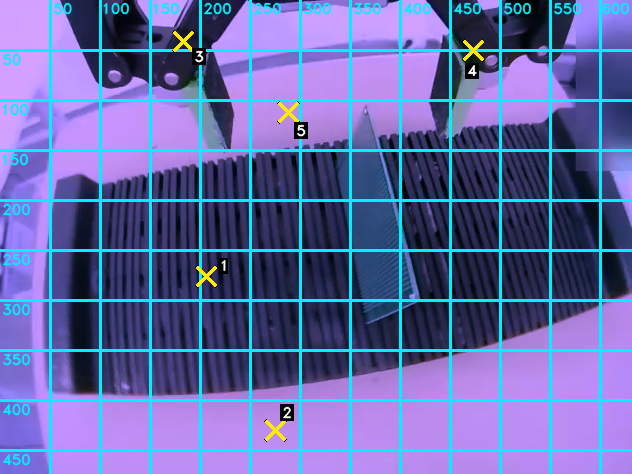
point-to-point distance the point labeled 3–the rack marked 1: 196 mm
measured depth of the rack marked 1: 250 mm
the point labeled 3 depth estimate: 78 mm
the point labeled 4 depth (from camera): 82 mm
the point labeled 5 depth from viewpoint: 317 mm
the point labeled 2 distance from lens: 227 mm
